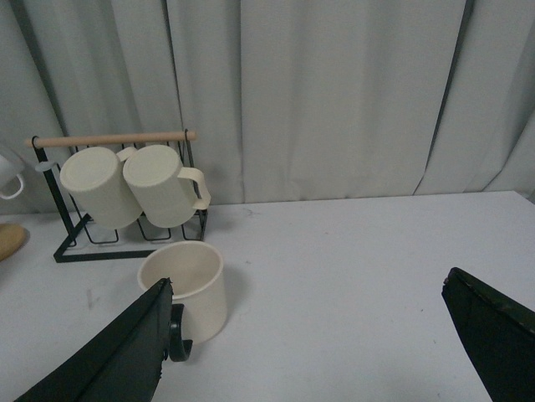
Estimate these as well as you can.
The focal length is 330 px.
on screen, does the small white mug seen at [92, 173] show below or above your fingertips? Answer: above
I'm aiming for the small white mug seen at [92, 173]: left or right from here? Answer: left
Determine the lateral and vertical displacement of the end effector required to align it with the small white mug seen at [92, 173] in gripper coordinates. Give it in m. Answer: 0.234 left, then 0.108 down
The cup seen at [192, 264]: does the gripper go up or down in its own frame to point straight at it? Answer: down
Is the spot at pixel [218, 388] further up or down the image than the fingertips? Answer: down
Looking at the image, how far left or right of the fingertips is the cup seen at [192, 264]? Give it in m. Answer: 0.106 left
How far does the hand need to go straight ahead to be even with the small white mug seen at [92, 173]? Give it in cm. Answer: 31.1
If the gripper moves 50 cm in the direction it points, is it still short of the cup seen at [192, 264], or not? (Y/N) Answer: N
